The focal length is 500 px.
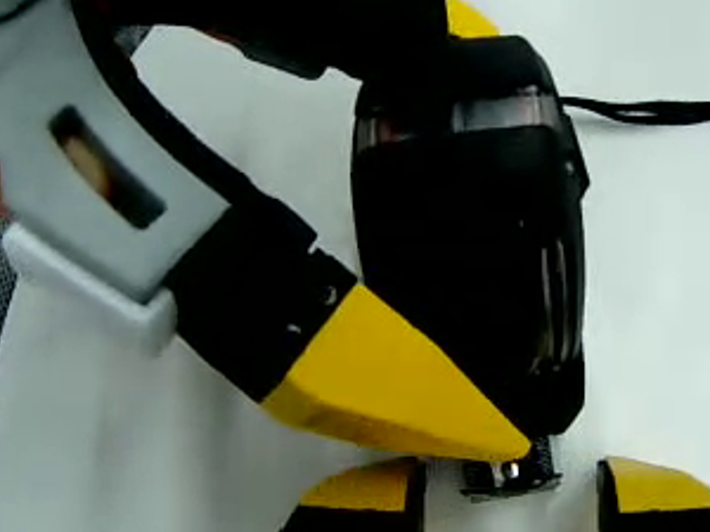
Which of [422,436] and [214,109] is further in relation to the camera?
[214,109]

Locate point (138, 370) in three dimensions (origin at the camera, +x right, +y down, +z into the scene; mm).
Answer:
(-90, 41, 185)

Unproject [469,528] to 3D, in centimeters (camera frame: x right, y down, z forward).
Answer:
(2.6, 7.3, 12.1)

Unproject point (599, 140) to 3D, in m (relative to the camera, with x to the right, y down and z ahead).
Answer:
(0.096, -0.050, 0.176)

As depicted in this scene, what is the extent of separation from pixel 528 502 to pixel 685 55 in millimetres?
217

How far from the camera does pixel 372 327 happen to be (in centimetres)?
7.9

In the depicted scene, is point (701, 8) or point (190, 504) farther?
point (701, 8)

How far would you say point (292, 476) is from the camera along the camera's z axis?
0.475 ft

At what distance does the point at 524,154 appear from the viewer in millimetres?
80

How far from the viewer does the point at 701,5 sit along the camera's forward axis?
8.17 inches

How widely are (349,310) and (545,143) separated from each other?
0.044m

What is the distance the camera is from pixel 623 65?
0.196 meters

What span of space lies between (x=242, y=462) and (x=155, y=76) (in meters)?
0.272

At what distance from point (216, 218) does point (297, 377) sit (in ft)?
0.089

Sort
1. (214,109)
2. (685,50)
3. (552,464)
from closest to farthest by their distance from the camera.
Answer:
(552,464)
(685,50)
(214,109)

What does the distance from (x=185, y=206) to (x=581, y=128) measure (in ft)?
0.539

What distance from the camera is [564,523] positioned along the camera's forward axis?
0.113 metres

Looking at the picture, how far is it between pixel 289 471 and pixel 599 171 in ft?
0.501

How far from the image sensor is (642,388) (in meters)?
0.124

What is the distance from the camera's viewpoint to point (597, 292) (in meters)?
0.144

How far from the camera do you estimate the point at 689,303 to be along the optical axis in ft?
0.428

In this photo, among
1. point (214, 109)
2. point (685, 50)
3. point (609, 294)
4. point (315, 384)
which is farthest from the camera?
point (214, 109)

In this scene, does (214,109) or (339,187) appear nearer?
(339,187)
